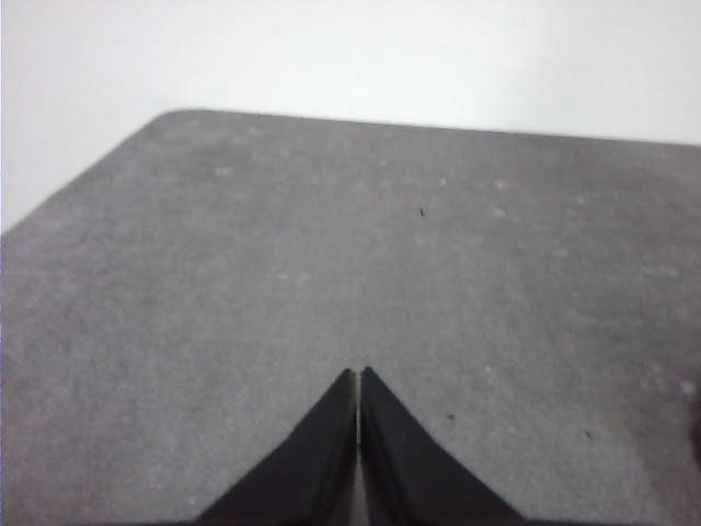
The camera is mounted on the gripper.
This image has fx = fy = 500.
> Given 140 mm, is the spot at pixel (164,375) nearer the camera than that? (Y/N)
N
> Need depth of the spot at pixel (452,338) from the camera. Report lengths in millimetres.
about 322 mm
> Of the two, the spot at pixel (58,425) and the spot at pixel (117,148), which one is farther back?
the spot at pixel (117,148)
> What depth does the camera see the spot at pixel (481,146) at? Report lengths in millimetres.
about 643 mm
